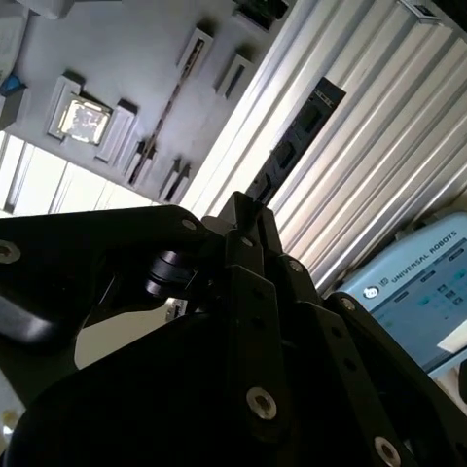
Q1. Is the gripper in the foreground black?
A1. Yes, it's black.

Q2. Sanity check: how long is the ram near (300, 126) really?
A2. approx. 5.1 cm

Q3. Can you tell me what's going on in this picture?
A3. A black robot gripper is seen from above over a ribbed metal surface, with a grey fixture holding small electronic parts on one side and a robot control panel on the other.

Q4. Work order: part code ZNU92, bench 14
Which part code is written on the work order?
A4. ZNU92

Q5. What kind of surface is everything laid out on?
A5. A ribbed, silvery metal tabletop.

